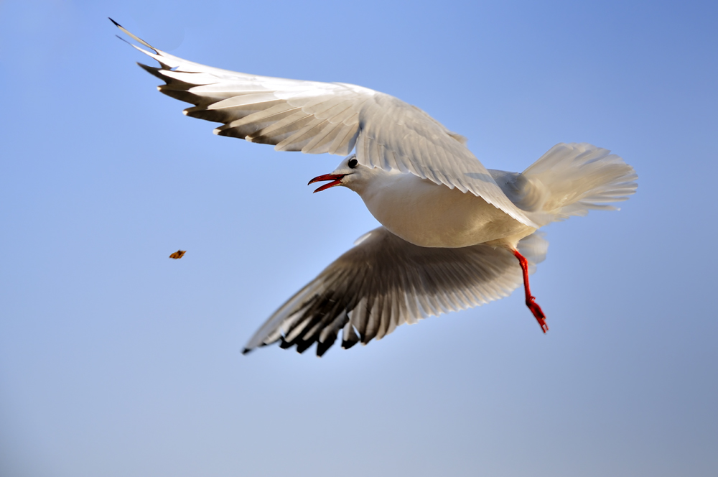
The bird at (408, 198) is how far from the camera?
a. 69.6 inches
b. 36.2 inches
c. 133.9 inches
b

